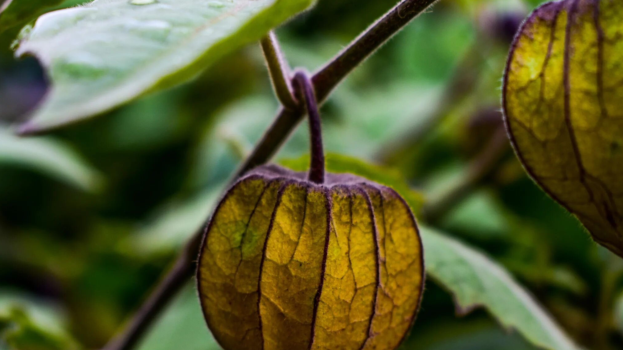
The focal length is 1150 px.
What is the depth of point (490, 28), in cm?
36.4
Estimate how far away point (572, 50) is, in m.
0.152
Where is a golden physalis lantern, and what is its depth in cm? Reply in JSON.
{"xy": [308, 277], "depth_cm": 16.0}
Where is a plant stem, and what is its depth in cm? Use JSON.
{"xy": [312, 125], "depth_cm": 16.2}
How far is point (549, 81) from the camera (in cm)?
15.4
